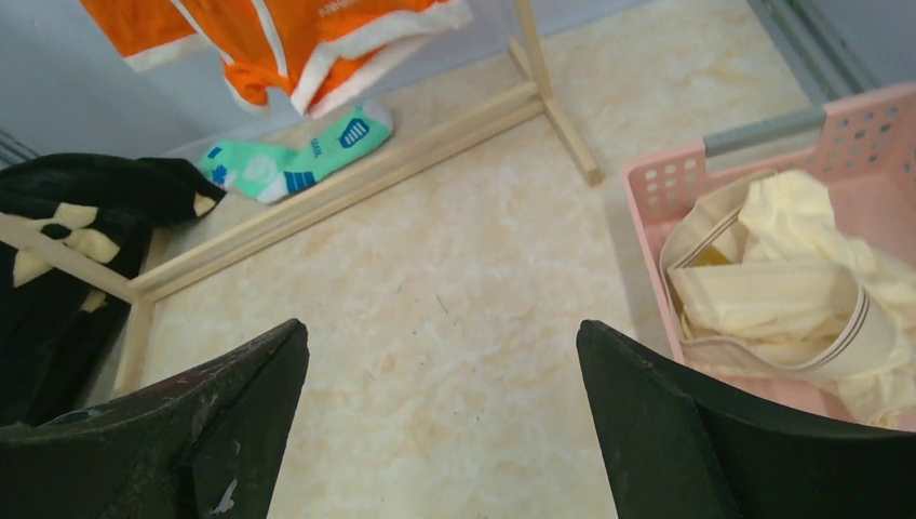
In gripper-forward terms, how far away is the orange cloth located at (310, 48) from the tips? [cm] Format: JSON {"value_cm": 28.4}
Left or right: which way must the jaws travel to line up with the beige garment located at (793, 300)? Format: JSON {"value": "right"}
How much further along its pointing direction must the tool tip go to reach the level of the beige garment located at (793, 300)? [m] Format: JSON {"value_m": 0.104}
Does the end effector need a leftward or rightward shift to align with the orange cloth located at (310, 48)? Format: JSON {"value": "left"}
